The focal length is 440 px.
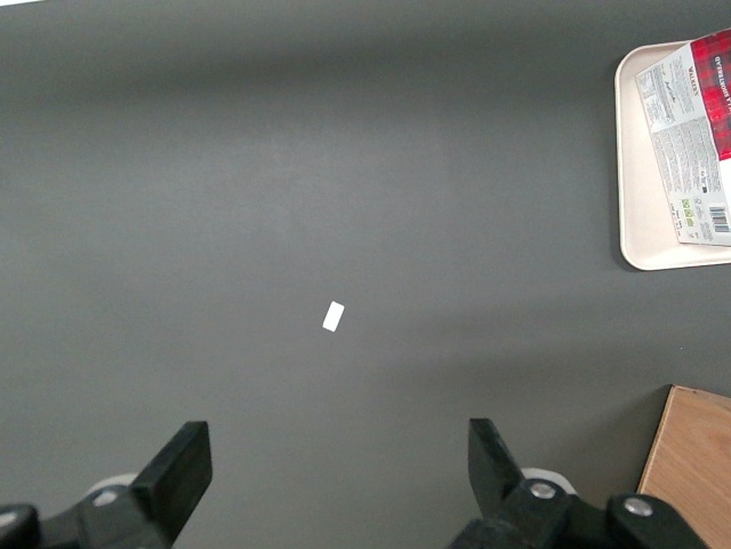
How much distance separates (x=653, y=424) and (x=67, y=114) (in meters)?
0.842

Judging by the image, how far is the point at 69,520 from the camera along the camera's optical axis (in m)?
0.096

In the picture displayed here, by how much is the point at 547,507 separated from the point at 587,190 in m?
0.528

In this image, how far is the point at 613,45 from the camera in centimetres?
51.8

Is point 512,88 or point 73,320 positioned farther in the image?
point 73,320

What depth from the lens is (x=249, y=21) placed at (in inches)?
20.93

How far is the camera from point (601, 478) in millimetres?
589

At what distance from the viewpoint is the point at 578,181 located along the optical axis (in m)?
0.538

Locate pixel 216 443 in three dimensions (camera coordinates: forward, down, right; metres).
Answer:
(0.608, 0.224, -0.210)

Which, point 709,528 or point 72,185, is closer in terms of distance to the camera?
point 709,528

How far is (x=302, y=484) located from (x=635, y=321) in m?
0.486

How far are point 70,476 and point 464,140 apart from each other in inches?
27.38

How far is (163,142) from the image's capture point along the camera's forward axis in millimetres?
551

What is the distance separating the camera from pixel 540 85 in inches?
20.78

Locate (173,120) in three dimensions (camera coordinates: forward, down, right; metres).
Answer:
(0.548, -0.198, -0.243)

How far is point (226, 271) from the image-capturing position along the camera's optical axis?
568mm

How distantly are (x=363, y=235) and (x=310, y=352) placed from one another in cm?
16.8

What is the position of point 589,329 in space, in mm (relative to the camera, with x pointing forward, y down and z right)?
(559, 63, 280)

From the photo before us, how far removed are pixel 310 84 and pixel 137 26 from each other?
0.726 feet

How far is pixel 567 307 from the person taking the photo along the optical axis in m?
0.557
